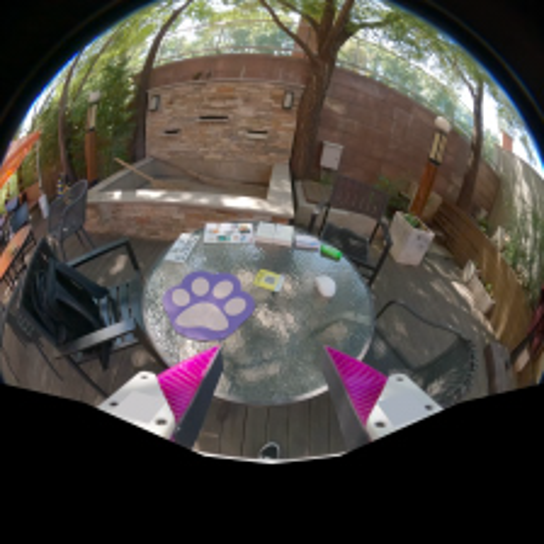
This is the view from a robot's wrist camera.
**The small pale mouse at (324, 287) is how far from the camera in mm?**
680

**farther from camera: the purple paw-print mat at (210, 302) or the spot at pixel (406, 193)?**
spot at pixel (406, 193)

**how far is the purple paw-print mat at (210, 302) from the small pale mouse at (324, 287) in real life
(Unit: mm)**
363

**Work out which of the spot at pixel (268, 132) and the spot at pixel (163, 270) is closer to the camera.**
spot at pixel (163, 270)

**In this picture, how far from the camera is the spot at pixel (239, 282) in mm?**
681

**Is the spot at pixel (197, 285) set back farther from the camera than the spot at pixel (370, 205)? (yes/no)**
No.

**Distance, the spot at pixel (197, 285) to the spot at pixel (268, 132) in mm?**
3042

**Work out how far the spot at pixel (219, 168) is from the camera's viewpoint. (Unit: mm)**
3162

